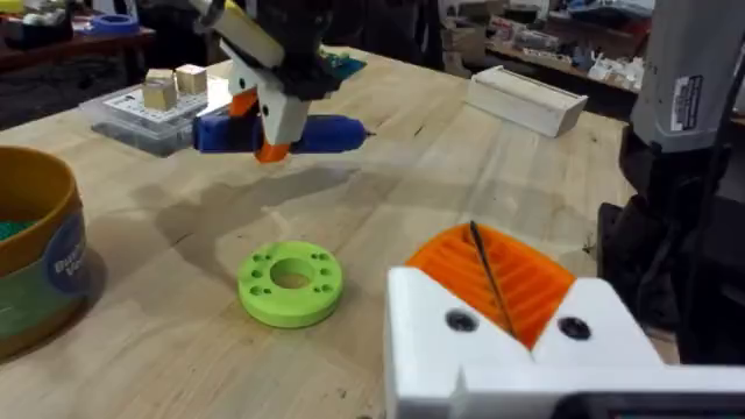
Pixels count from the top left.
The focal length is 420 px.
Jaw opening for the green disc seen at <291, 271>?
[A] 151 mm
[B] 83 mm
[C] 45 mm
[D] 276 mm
B
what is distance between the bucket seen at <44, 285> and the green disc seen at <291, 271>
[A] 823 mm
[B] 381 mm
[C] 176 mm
C
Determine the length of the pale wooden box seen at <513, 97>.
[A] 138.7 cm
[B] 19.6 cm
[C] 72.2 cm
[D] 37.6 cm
B
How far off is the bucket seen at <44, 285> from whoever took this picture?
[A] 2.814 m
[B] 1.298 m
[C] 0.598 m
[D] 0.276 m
D
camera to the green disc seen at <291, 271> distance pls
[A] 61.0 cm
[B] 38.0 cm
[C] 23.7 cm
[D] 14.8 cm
B
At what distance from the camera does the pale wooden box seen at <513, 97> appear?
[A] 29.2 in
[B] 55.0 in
A
